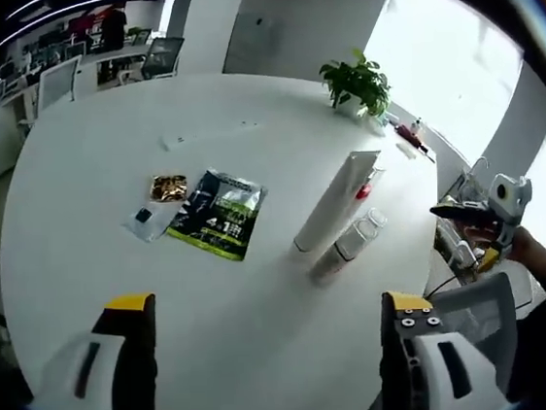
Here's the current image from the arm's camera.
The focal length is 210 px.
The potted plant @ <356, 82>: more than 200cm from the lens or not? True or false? false
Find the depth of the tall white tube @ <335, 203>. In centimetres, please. Roughly 20.2cm.
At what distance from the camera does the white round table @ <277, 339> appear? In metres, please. It's roughly 0.207m from the lens.
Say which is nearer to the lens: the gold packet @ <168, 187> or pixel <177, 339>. Pretty sure it's pixel <177, 339>.
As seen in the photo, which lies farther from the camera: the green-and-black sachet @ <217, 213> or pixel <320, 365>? The green-and-black sachet @ <217, 213> is further away.
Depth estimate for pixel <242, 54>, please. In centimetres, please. I'd say 271.9cm.
